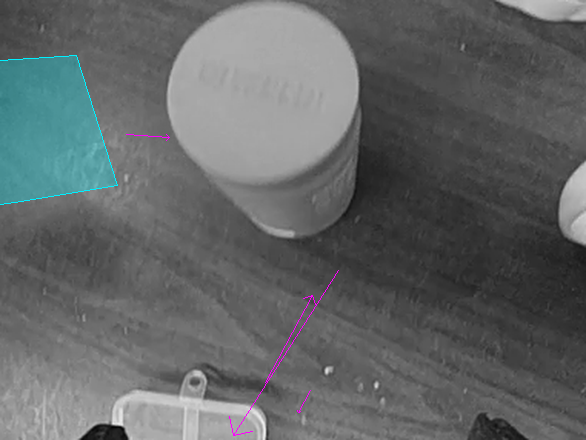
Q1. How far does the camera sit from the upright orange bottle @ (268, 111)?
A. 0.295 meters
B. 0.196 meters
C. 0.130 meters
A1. C.

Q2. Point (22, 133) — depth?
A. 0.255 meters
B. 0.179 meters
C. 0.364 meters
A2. A.

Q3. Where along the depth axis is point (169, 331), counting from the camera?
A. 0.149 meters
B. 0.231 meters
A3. B.

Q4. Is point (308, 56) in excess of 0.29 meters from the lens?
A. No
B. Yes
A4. A.

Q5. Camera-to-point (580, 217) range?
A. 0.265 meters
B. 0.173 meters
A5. B.

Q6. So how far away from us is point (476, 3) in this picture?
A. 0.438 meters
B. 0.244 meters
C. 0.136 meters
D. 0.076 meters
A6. B.

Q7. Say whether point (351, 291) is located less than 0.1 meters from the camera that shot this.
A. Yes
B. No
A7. B.

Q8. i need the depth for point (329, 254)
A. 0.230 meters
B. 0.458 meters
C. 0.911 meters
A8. A.

